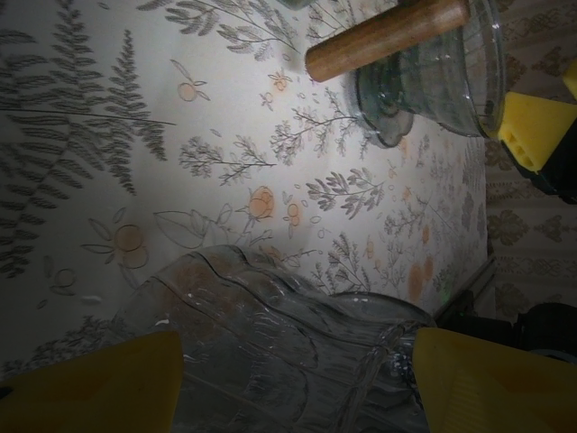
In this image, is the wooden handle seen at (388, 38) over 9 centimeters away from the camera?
Yes

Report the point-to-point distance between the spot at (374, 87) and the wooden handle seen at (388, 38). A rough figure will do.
Around 10 centimeters

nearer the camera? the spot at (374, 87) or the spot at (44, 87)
The spot at (44, 87)

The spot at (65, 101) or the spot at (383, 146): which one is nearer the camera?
The spot at (65, 101)

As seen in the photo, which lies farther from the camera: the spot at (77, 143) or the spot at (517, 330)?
The spot at (517, 330)

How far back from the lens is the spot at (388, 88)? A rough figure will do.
Around 25 centimeters

